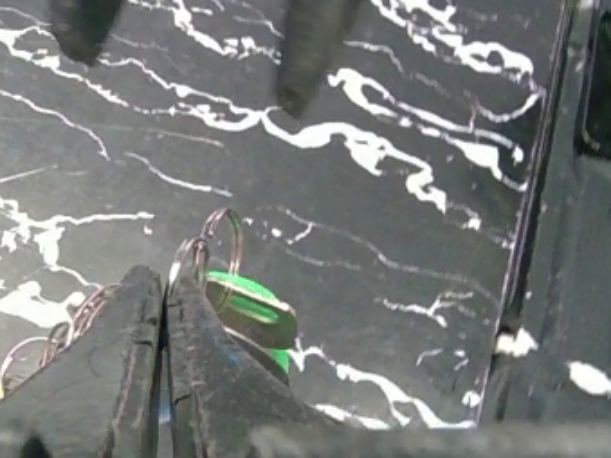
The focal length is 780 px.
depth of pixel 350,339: 334 millimeters
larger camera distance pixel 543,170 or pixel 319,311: Pixel 543,170
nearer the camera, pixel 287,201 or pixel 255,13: Pixel 287,201
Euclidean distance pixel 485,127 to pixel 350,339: 156 millimeters
